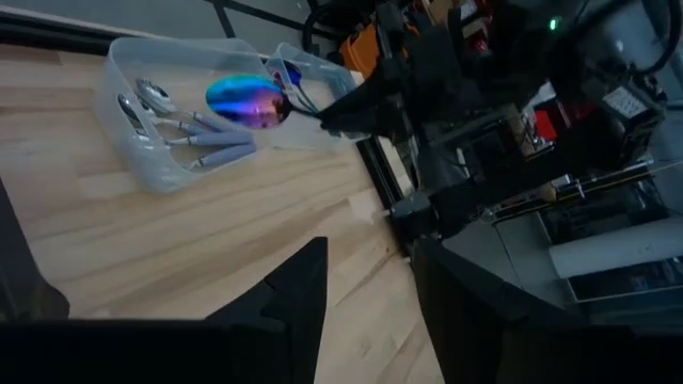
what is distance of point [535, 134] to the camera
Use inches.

97.0 in.

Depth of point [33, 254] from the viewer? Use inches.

10.6 in.

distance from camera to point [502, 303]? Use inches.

2.5 in.

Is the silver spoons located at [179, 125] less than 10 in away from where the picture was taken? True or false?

False.

